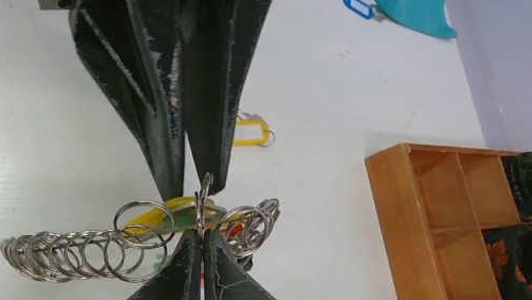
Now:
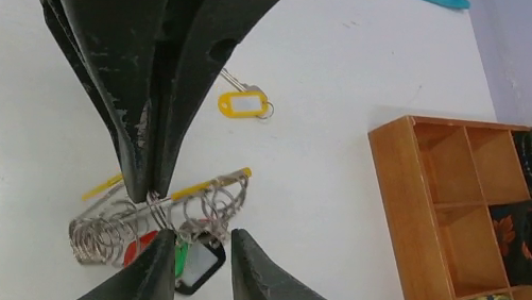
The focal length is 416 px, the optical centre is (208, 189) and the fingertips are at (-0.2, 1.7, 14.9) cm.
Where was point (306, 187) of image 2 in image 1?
[306, 213]
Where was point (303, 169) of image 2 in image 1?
[303, 195]
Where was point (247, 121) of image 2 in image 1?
[249, 149]
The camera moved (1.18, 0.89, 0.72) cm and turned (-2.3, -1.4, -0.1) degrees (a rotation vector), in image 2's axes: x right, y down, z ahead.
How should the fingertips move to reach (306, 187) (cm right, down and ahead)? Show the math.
In image 1: (306, 213)
Lens distortion: small
With the camera's turn undone = (306, 213) rotated by (2.3, 1.4, 0.1) degrees = (317, 197)
Disparity in x = 317 - 306 = 11 px
Pixels from centre = 317 - 208 = 109 px
Depth = (focal length * move right - pixels from centre * move ahead) / disparity = (416 * 1.18 - 109 * 0.72) / 11 = (490.88 - 78.48) / 11 = 412.4 / 11 = 37.5 cm
Right of the camera = (x - centre x) * depth / focal length = (306 - 208) * 37.5 / 416 = 8.8 cm
Down from the camera = (y - centre y) * depth / focal length = (187 - 189) * 37.5 / 416 = -0.2 cm
From the fingertips = (right, down, depth) - fingertips = (8.8, -0.2, 37.5) - (-0.2, 1.7, 14.9) = (9.0, -1.9, 22.6) cm
If I closed now, would that point be between the fingertips? no
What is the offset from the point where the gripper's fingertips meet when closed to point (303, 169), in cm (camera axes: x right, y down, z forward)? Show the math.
In image 1: (303, 195)
Lens distortion: small
With the camera's turn undone = (303, 195) rotated by (2.3, 1.4, 0.1) degrees = (314, 178)
Disparity in x = 314 - 303 = 11 px
Pixels from centre = 314 - 208 = 106 px
Depth = (focal length * move right - pixels from centre * move ahead) / disparity = (416 * 1.18 - 106 * 0.72) / 11 = (490.88 - 76.32) / 11 = 414.56 / 11 = 37.7 cm
Right of the camera = (x - centre x) * depth / focal length = (303 - 208) * 37.7 / 416 = 8.6 cm
Down from the camera = (y - centre y) * depth / focal length = (169 - 189) * 37.7 / 416 = -1.8 cm
From the fingertips = (right, down, depth) - fingertips = (8.6, -1.8, 37.7) - (-0.2, 1.7, 14.9) = (8.8, -3.5, 22.8) cm
If I closed now, would that point be between the fingertips? no
